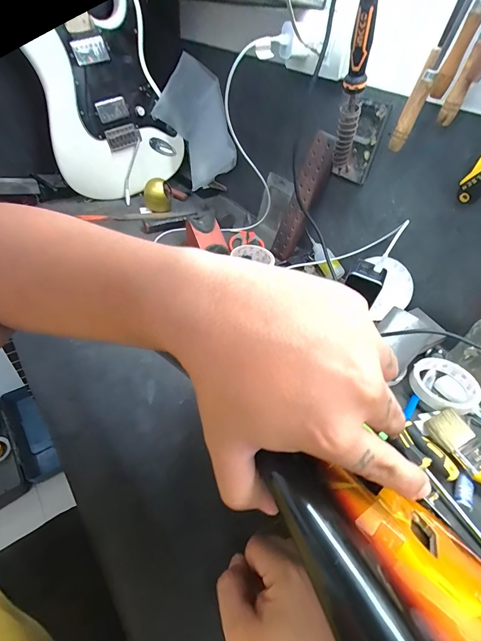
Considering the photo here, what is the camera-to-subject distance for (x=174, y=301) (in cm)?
16.3

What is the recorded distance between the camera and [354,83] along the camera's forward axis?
16.81 inches

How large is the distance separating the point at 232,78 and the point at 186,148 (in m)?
0.408

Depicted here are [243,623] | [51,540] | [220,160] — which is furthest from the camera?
[220,160]

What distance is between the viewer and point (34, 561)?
582 millimetres

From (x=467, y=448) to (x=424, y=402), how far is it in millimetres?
75

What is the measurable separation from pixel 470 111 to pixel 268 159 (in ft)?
1.539

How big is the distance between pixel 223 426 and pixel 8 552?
2.369 feet

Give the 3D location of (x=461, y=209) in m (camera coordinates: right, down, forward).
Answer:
(0.334, -0.168, 0.463)

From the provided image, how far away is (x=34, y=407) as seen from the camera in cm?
114.1

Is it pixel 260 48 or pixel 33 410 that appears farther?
pixel 33 410

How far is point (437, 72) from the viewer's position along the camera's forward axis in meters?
0.393

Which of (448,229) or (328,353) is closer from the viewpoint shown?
(328,353)

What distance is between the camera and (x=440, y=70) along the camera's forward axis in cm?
39.6

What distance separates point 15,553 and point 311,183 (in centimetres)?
91.0

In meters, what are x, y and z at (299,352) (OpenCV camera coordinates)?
(0.028, 0.015, 0.147)

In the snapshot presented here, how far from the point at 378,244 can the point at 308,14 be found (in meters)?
0.404

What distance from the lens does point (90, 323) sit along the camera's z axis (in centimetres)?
20.5

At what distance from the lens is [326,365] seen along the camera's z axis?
0.144 metres

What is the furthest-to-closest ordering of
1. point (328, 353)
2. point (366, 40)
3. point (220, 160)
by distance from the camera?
point (220, 160), point (366, 40), point (328, 353)

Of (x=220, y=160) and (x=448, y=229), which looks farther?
(x=220, y=160)

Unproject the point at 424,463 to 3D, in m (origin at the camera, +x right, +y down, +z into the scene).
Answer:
(0.228, 0.178, 0.381)

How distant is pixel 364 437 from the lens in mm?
152
